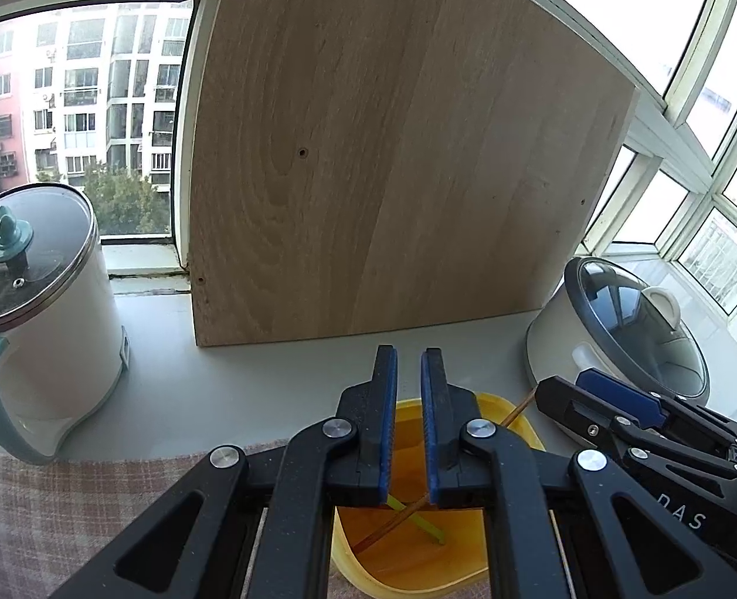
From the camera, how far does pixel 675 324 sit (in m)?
0.323

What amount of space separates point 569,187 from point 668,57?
0.541 m

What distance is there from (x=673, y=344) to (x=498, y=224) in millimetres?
289

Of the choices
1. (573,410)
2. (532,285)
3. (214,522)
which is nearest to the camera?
(214,522)

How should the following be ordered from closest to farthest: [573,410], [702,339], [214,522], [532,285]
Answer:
[214,522], [573,410], [532,285], [702,339]

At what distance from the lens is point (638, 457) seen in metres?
0.082

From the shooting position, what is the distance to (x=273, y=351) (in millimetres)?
380

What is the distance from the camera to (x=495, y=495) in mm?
62

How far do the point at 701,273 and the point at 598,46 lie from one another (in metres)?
1.283

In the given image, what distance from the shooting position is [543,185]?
398mm

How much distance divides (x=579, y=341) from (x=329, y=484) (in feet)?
1.167

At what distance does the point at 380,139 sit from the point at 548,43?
218 millimetres

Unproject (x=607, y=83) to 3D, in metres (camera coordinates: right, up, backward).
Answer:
(0.307, 0.279, -0.330)

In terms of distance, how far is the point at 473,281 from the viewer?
456 mm

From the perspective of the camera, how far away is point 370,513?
0.270m

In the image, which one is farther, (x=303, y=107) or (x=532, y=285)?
(x=532, y=285)

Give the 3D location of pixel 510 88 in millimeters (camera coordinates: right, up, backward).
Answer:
(139, 210, -296)

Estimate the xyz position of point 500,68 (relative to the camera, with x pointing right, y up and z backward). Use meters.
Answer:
(0.123, 0.220, -0.278)

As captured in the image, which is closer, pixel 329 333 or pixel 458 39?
pixel 458 39

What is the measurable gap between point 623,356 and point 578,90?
1.029 ft

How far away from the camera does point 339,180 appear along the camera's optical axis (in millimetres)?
299

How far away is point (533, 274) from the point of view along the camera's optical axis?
508 millimetres

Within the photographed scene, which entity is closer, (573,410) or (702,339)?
(573,410)
